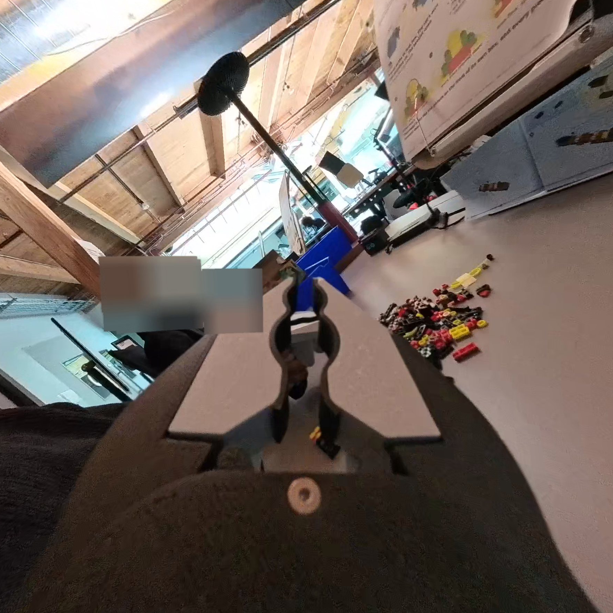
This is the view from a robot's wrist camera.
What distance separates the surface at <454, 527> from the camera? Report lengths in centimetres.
approx. 4.7 cm
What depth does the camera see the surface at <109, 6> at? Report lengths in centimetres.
approx. 164.3 cm
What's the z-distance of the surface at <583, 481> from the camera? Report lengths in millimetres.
approx. 137 mm
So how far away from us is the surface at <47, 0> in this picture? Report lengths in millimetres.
approx. 1458 mm
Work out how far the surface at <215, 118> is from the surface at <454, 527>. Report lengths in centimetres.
approx. 580.4 cm
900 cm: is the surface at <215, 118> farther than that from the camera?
no
